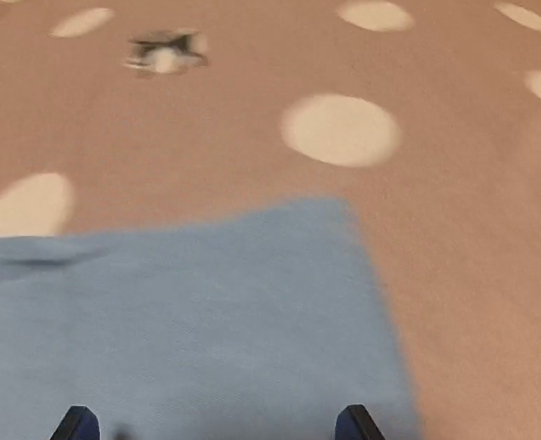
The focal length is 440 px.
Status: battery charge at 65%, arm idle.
[request] For the point at (421, 370) and the point at (457, 259), whose distance to the camera is larger?
[reply] point at (457, 259)
[request] Depth check: which is nearer the camera, the point located at (111, 367) or the point at (218, 31)?
[reply] point located at (111, 367)
[request] Could you check if the point at (408, 162) is closer to the camera than 20 in? Yes or no?
[reply] Yes
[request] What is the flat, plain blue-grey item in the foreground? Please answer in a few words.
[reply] A piece of fabric
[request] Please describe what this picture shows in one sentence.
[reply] A blue-grey piece of fabric lies on a brownish-pink surface with pale spots, with a small, blurry dark and silvery object farther back and two dark gripper tips at the bottom edge.
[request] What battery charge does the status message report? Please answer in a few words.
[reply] 65%
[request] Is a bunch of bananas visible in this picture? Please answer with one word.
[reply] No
